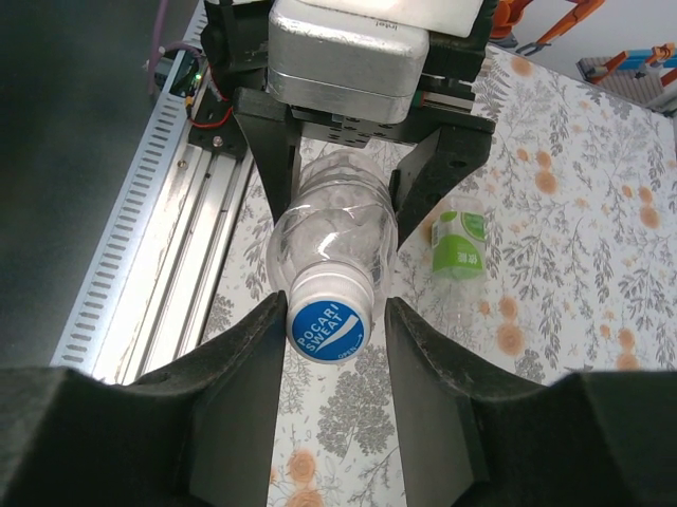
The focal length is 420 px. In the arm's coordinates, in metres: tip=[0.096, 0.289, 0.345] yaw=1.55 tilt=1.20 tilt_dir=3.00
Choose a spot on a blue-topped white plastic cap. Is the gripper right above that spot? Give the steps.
Blue-topped white plastic cap: at (329, 327)
Going straight down, the gripper lands at: (335, 305)
Error right in the picture ≈ -0.005 m
Error up in the picture ≈ -0.009 m
Picture right, in the arm's axes = (cos(yaw), sin(yaw)) = (cos(1.55), sin(1.55)) = (0.021, 1.000)
Picture up, in the arm's axes = (-sin(yaw), cos(yaw)) = (-1.000, 0.021)
Move = error right × picture right + error up × picture up = -0.005 × (0.021, 1.000) + (-0.009) × (-1.000, 0.021) = (0.009, -0.005) m
Target = tip + move = (0.096, 0.289) + (0.009, -0.005) = (0.105, 0.284) m
Length of the move = √(0.009² + (-0.005)²) = 0.010 m
Lined up (within 0.02 m)? 0.010 < 0.02, so yes
